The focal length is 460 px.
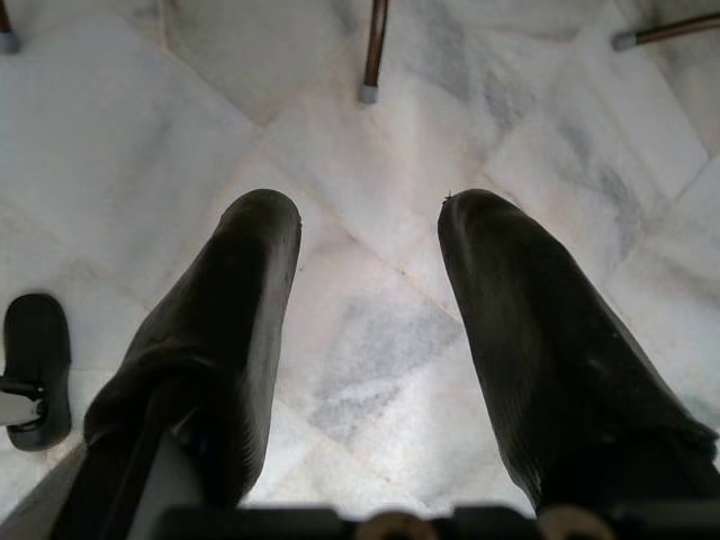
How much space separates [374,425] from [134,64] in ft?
1.927

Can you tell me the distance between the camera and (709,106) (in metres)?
0.781

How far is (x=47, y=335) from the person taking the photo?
1.786ft

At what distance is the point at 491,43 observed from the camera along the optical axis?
68.1 cm

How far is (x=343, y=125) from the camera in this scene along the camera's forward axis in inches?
24.91

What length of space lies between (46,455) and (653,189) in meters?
0.968

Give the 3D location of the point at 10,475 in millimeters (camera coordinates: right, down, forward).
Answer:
(-433, 263, 553)

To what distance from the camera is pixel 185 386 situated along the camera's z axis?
0.079 metres

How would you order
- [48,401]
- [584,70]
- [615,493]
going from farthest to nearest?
[584,70]
[48,401]
[615,493]

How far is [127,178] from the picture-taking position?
22.90 inches

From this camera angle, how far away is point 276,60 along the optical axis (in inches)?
24.27

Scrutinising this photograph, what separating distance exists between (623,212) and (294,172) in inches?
20.84

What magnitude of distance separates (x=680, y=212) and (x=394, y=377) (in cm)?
55.5

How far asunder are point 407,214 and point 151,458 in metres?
0.599

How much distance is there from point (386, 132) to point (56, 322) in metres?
0.499

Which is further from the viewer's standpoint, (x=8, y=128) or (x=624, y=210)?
(x=624, y=210)

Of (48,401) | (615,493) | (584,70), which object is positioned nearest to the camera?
(615,493)

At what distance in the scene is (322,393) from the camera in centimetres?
62.9

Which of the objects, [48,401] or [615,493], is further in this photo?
[48,401]

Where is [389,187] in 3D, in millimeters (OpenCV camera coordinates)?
(42, -109, 646)

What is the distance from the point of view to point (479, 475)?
2.184 feet

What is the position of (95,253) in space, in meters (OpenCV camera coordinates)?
(-0.341, -0.012, 0.574)
